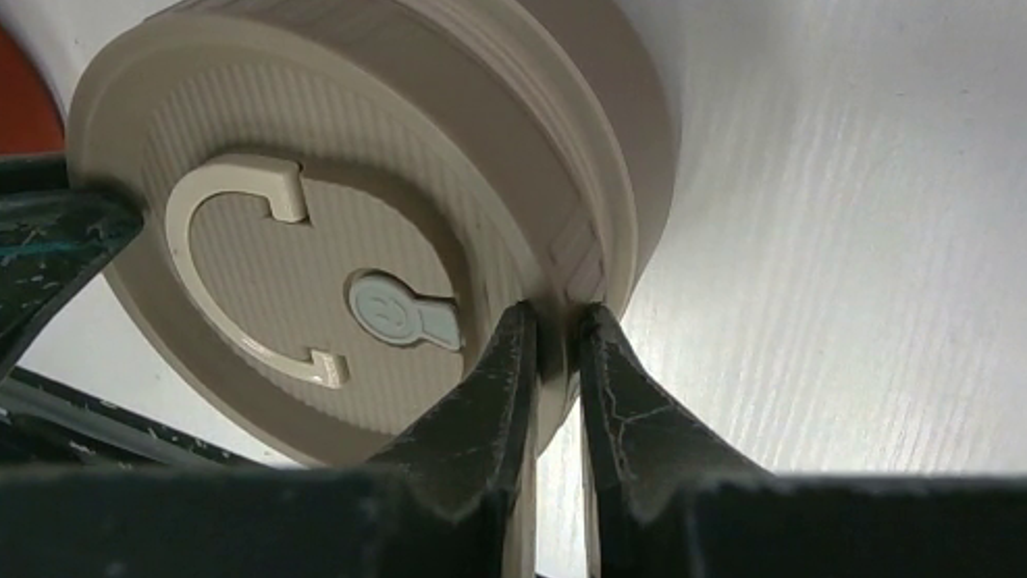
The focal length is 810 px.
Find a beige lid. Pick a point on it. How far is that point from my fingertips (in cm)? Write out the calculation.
Where the fingertips would meet: pixel (561, 317), depth ≈ 14.9 cm
Beige lid: pixel (375, 148), depth ≈ 14.0 cm
Ahead = object depth - fingertip depth = 14.0 - 14.9 = -0.9 cm
Right of the fingertips ≈ -3.2 cm
Down from the fingertips ≈ -3.0 cm
Distance = sqrt(ahead^2 + right^2 + down^2) = sqrt((-0.9)^2 + (-3.2)^2 + (-3.0)^2) = 4.5 cm
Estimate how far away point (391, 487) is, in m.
0.03
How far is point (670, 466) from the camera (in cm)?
7.7
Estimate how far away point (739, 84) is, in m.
0.18
